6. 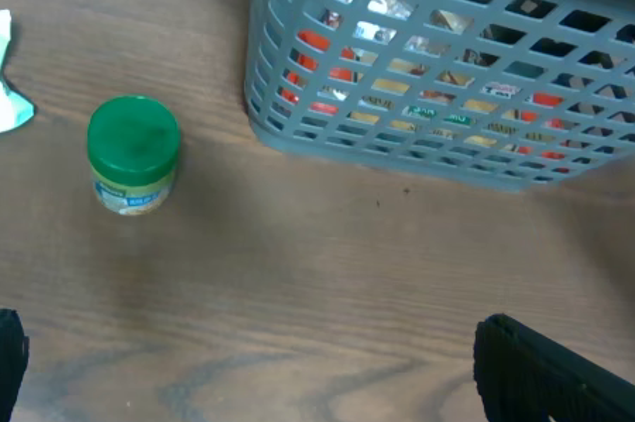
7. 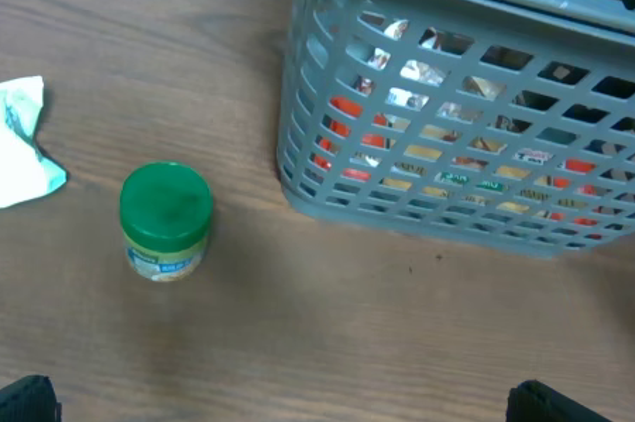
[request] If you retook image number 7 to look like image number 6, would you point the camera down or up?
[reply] Down.
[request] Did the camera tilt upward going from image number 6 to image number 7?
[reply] Yes.
